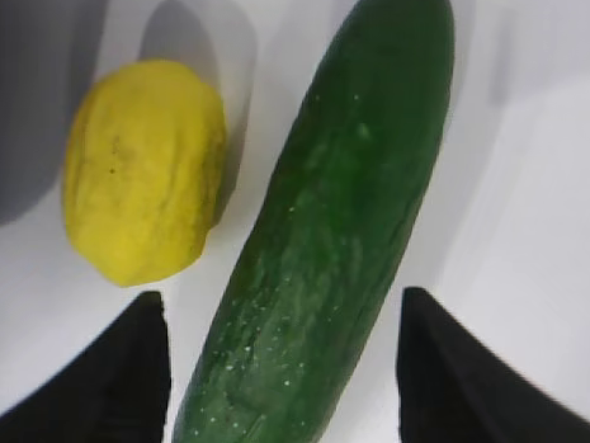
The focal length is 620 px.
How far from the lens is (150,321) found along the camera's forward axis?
104 millimetres

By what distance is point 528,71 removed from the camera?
196mm

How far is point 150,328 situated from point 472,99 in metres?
0.142

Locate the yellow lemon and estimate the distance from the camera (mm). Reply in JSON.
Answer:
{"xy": [145, 168], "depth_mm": 199}

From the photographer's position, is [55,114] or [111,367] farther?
[55,114]

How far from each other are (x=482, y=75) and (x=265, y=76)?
0.081 m

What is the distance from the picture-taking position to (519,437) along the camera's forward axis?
73mm

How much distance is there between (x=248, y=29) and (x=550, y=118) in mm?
116

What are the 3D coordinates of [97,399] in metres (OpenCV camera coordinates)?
(-0.026, 0.023, 0.081)

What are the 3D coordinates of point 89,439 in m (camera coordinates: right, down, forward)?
(-0.025, 0.026, 0.076)

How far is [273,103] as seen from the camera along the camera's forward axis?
0.778ft

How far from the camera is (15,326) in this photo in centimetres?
33.8

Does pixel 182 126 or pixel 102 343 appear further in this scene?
pixel 182 126

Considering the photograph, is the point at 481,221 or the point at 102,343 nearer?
the point at 102,343

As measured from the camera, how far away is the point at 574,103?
0.628 feet

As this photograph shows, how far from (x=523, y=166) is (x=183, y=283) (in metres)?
0.148

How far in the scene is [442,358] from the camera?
0.091m

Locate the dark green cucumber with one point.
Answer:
(320, 250)

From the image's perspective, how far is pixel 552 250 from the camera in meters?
0.201
